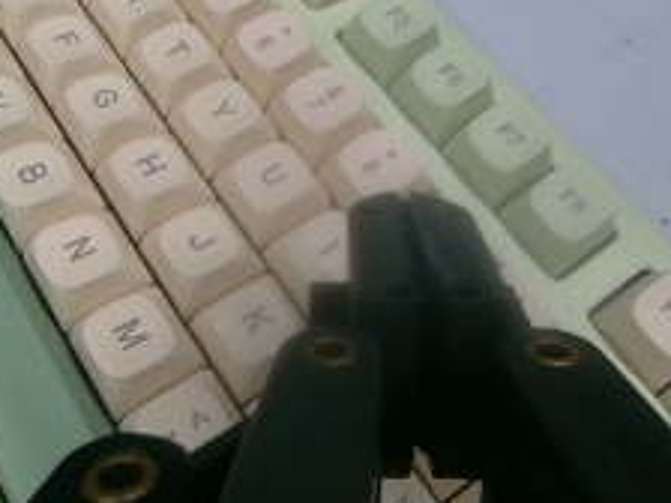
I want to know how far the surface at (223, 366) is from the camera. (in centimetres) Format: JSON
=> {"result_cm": 11.3}
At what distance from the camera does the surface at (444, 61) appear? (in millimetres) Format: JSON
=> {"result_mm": 141}
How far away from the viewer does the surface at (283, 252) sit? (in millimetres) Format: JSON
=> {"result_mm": 123}
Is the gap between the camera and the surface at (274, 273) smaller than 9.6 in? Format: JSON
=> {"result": true}
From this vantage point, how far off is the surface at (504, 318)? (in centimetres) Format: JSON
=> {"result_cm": 7.8}
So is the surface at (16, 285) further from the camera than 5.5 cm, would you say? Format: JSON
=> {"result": true}
